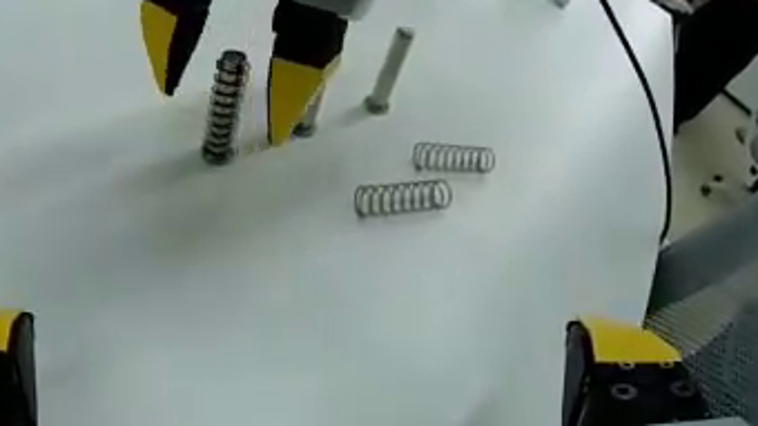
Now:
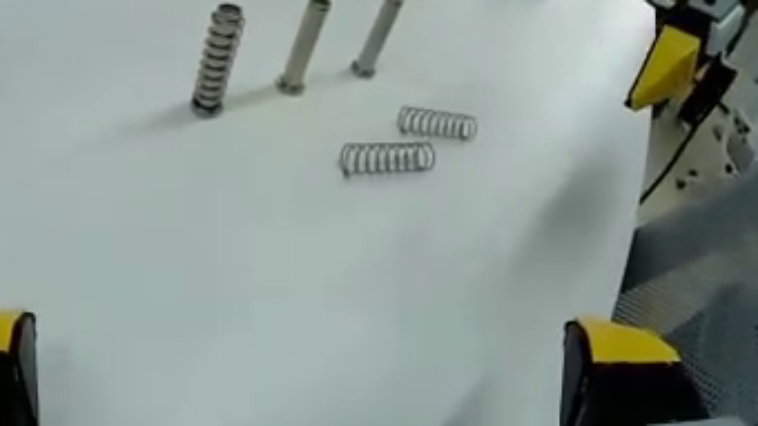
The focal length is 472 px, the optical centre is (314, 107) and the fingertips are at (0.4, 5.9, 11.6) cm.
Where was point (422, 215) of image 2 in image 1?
[437, 252]
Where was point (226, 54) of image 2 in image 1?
[233, 101]
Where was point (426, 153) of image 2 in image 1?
[442, 190]
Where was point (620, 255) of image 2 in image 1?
[647, 276]
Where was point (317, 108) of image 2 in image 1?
[329, 148]
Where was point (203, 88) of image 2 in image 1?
[213, 135]
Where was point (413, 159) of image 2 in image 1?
[429, 197]
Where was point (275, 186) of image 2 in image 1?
[287, 233]
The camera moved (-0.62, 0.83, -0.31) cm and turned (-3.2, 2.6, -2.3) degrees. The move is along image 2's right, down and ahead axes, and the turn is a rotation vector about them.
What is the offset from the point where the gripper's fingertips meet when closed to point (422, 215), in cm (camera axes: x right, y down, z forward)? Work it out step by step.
Match in image 1: (437, 252)
Lens distortion: too large to triangulate
Depth ≈ 22.9 cm
Right of the camera ≈ 5.4 cm
Down from the camera ≈ 5.4 cm
From the fingertips = (right, down, depth) − fingertips = (5.4, 5.4, 22.9) − (0.4, 5.9, 11.6) = (5.0, -0.5, 11.3) cm
If I closed now, would that point be between the fingertips? no
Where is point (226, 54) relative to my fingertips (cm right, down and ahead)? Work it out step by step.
Match in image 1: (233, 101)
Lens distortion: small
Corrected for the turn = (233, 101) rotated by (3.2, -2.6, 2.3) degrees = (211, 71)
Parallax in y = 71 − 54 = 17 px
Pixels from centre = 71 − 107 = -36 px
Depth = (focal length × move down − pixels from centre × move ahead) / parallax = (472 × 0.83 − (-36) × (-0.31)) / 17 = (391.76 − 11.16) / 17 = 380.6 / 17 = 22.4 cm
Right of the camera = (x − centre x) × depth / focal length = (226 − 314) × 22.4 / 472 = -4.2 cm
Down from the camera = (y − centre y) × depth / focal length = (54 − 107) × 22.4 / 472 = -2.5 cm
From the fingertips = (right, down, depth) − fingertips = (-4.2, -2.5, 22.4) − (0.4, 5.9, 11.6) = (-4.6, -8.4, 10.8) cm
If I closed now, would that point be between the fingertips? no
